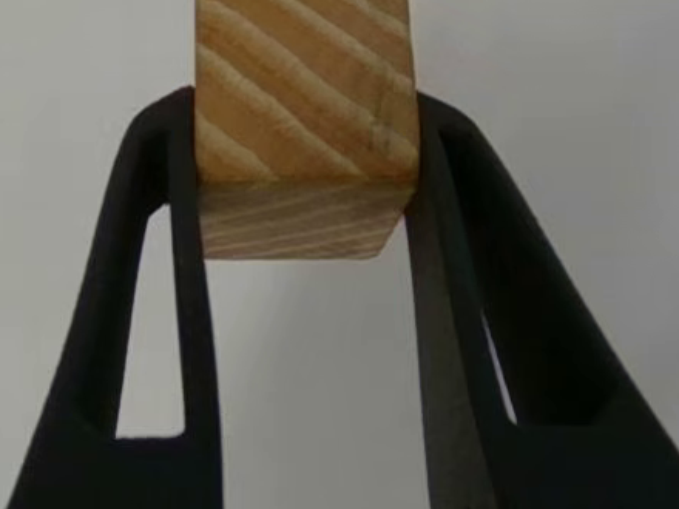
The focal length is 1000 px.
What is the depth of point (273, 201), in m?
0.116
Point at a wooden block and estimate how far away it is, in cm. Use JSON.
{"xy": [303, 80], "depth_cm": 11.3}
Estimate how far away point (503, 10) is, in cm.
24.5
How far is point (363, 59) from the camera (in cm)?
11.4
